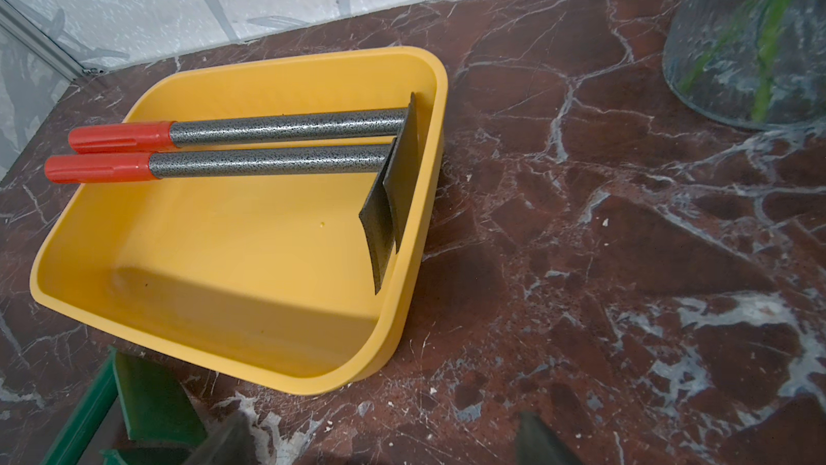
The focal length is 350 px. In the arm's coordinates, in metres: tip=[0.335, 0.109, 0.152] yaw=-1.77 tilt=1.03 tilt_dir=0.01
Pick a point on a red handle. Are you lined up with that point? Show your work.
Red handle: at (124, 137)
Spot straight below the gripper: (459, 439)
Error right in the picture: about -0.275 m
Error up in the picture: about 0.231 m
Picture right, in the arm's axes = (cos(yaw), sin(yaw)) = (cos(-1.77), sin(-1.77)) = (-0.198, -0.980)
Picture up, in the arm's axes = (-sin(yaw), cos(yaw)) = (0.980, -0.198)
Move = error right * picture right + error up * picture up = -0.275 * (-0.198, -0.980) + 0.231 * (0.980, -0.198) = (0.281, 0.224) m
Goal = tip + move = (0.335, 0.109) + (0.281, 0.224) = (0.616, 0.333) m
Distance to move = sqrt(0.281^2 + 0.224^2) = 0.359 m
Lined up (within 0.02 m)? 0.359 >= 0.02, so no
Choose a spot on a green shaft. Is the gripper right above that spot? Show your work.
Green shaft: at (69, 444)
Spot straight below the gripper: (459, 439)
Error right in the picture: about -0.308 m
Error up in the picture: about -0.003 m
Picture right, in the arm's axes = (cos(yaw), sin(yaw)) = (cos(-1.77), sin(-1.77)) = (-0.198, -0.980)
Picture up, in the arm's axes = (-sin(yaw), cos(yaw)) = (0.980, -0.198)
Move = error right * picture right + error up * picture up = -0.308 * (-0.198, -0.980) + (-0.003) * (0.980, -0.198) = (0.058, 0.302) m
Goal = tip + move = (0.335, 0.109) + (0.058, 0.302) = (0.393, 0.411) m
Distance to move = sqrt(0.058^2 + 0.302^2) = 0.308 m
Lined up (within 0.02 m)? 0.308 >= 0.02, so no
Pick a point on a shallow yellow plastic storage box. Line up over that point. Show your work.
Shallow yellow plastic storage box: at (221, 270)
Spot straight below the gripper: (459, 439)
Error right in the picture: about -0.210 m
Error up in the picture: about 0.131 m
Picture right, in the arm's axes = (cos(yaw), sin(yaw)) = (cos(-1.77), sin(-1.77)) = (-0.198, -0.980)
Picture up, in the arm's axes = (-sin(yaw), cos(yaw)) = (0.980, -0.198)
Move = error right * picture right + error up * picture up = -0.210 * (-0.198, -0.980) + 0.131 * (0.980, -0.198) = (0.170, 0.180) m
Goal = tip + move = (0.335, 0.109) + (0.170, 0.180) = (0.505, 0.289) m
Distance to move = sqrt(0.170^2 + 0.180^2) = 0.248 m
Lined up to begin with (within 0.02 m)? 0.248 >= 0.02, so no
